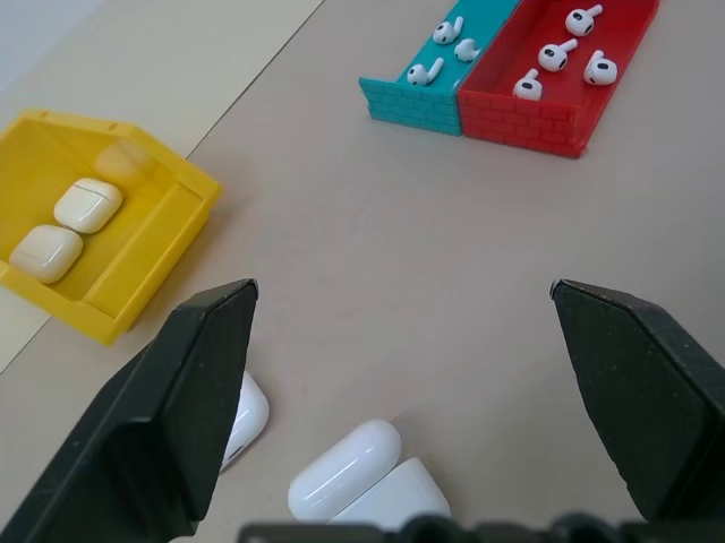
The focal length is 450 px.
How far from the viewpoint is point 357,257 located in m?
0.253

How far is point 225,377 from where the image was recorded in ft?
0.266

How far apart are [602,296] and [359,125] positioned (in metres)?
0.257

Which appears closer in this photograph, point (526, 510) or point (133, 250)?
point (526, 510)

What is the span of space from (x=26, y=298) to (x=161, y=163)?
0.103 metres

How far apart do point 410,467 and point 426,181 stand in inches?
6.37

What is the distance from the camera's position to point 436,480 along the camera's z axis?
0.180m

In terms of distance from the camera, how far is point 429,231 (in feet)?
0.810

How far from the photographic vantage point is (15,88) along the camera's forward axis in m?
0.543

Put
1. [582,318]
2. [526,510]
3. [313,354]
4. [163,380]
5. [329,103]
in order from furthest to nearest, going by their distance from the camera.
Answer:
1. [329,103]
2. [313,354]
3. [526,510]
4. [582,318]
5. [163,380]

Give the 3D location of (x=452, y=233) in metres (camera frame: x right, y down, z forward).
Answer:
(0.048, -0.022, 0.241)

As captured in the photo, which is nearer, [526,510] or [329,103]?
[526,510]

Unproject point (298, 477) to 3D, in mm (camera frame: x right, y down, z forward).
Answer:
(-25, 80, 175)

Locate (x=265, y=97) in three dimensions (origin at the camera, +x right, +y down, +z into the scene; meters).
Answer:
(-0.081, -0.147, 0.370)

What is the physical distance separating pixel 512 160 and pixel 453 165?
0.033 meters

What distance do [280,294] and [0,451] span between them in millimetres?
189

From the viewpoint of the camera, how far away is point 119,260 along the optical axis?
25.2 cm

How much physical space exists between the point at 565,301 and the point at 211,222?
0.852 feet

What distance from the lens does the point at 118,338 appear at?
0.275 metres

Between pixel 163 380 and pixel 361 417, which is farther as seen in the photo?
pixel 361 417

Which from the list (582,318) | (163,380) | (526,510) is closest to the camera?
(163,380)

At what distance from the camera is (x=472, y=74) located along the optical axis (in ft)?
0.881

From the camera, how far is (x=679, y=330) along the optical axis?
71 mm
